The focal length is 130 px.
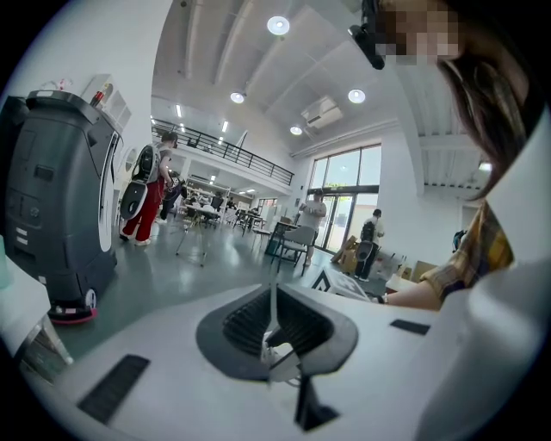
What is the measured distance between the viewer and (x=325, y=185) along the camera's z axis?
206.09 inches

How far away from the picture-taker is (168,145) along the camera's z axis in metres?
1.20

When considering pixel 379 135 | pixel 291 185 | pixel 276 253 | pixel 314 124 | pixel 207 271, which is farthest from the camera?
pixel 291 185

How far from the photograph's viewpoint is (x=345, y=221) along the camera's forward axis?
4.25 m

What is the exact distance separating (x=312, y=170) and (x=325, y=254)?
3.98m

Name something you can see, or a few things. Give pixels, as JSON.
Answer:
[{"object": "large grey wheeled machine", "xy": [56, 189]}]

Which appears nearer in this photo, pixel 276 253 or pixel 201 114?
pixel 276 253

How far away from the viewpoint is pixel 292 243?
7.082 feet

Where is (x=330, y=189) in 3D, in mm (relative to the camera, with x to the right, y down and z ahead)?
(2258, -1226, 4968)

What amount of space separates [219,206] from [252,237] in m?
1.45

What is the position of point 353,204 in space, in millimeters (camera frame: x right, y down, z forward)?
(2724, -504, 4072)

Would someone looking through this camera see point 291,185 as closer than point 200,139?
No

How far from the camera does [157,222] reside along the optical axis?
94.42 inches

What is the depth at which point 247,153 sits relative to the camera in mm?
5872

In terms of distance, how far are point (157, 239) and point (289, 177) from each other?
6361 millimetres

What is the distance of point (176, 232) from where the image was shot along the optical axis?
7.245ft

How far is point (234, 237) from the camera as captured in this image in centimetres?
343.5

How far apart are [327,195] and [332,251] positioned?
223.5 cm
